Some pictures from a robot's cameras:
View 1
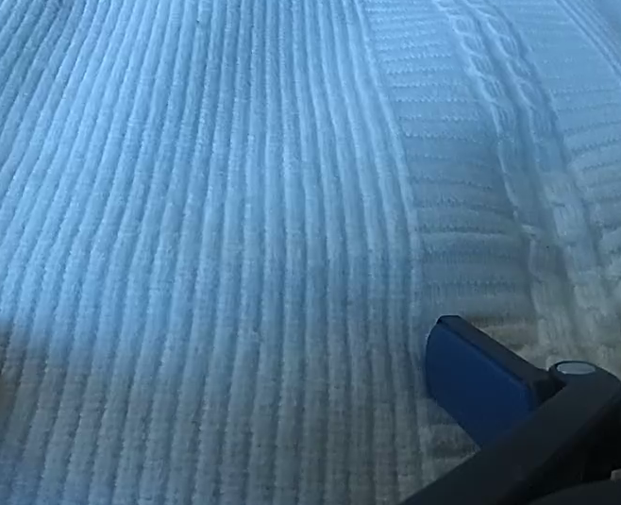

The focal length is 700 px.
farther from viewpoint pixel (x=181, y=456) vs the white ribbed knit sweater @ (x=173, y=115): The white ribbed knit sweater @ (x=173, y=115).
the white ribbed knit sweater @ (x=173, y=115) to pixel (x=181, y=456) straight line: 10.0 cm.
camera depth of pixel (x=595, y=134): 20.7 cm.
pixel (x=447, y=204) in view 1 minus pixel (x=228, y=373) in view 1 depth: 3.9 cm.
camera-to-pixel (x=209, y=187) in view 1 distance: 17.6 cm.
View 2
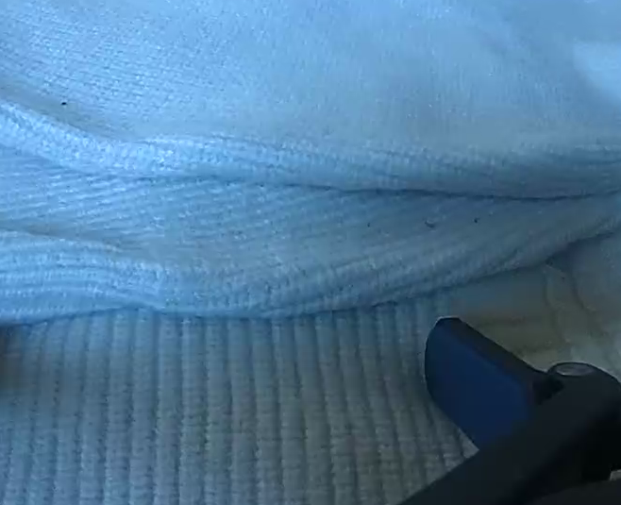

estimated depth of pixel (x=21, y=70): 18.1 cm.
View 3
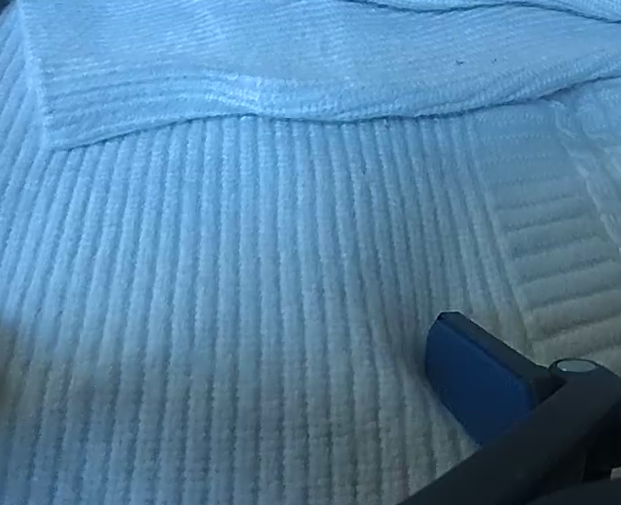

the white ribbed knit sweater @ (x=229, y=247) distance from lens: 16.7 cm.
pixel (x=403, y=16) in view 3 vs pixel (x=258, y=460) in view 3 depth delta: 11.3 cm.
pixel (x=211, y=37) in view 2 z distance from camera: 21.0 cm.
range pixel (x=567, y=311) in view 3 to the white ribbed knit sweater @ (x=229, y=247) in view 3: 8.2 cm.
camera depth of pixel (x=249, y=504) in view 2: 12.8 cm.
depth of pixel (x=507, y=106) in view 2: 20.5 cm.
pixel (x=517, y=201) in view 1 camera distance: 18.8 cm.
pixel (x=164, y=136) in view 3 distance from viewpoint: 19.2 cm.
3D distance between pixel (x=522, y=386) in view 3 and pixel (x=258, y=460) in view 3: 5.2 cm.
